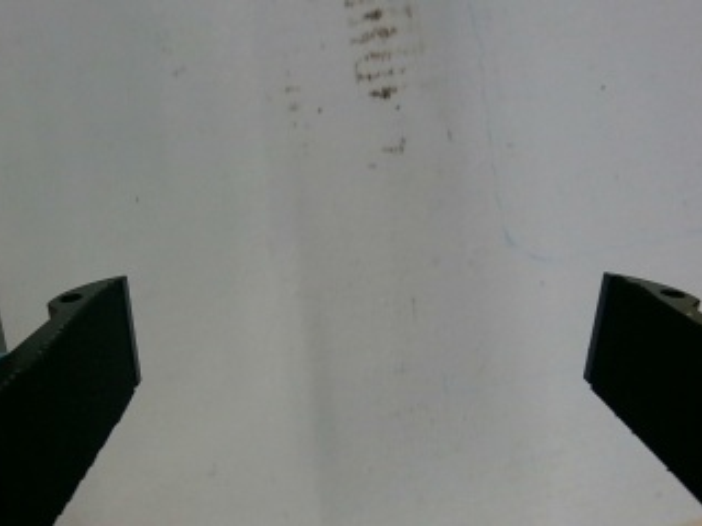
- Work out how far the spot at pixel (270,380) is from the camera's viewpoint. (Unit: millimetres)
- 286 millimeters
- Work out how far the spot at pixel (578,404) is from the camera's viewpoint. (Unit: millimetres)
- 324 millimeters
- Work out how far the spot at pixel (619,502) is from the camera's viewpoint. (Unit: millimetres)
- 335 millimeters
